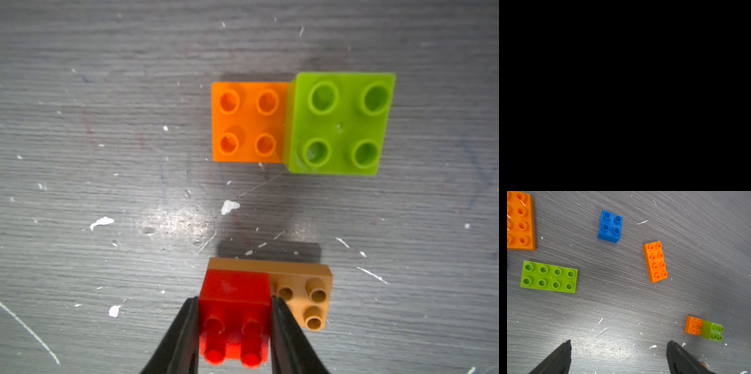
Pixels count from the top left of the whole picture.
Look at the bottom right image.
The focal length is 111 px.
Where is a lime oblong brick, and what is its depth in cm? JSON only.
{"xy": [549, 276], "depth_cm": 14.4}
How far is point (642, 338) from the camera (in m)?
0.199
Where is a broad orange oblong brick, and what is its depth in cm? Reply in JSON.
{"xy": [516, 220], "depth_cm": 13.2}
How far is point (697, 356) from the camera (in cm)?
24.2
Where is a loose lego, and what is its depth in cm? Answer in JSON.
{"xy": [565, 280], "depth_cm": 15.0}
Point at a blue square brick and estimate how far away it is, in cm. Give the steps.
Location: (610, 226)
Endpoints: (599, 225), (621, 228)
Span in pixels = sqrt((621 - 599)**2 + (228 - 225)**2) = 22 px
Physical span ~ 3.1 cm
Distance from the camera = focal length * physical span / span in pixels = 111 * 3.1 / 22 = 15.6 cm
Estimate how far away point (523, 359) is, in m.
0.145
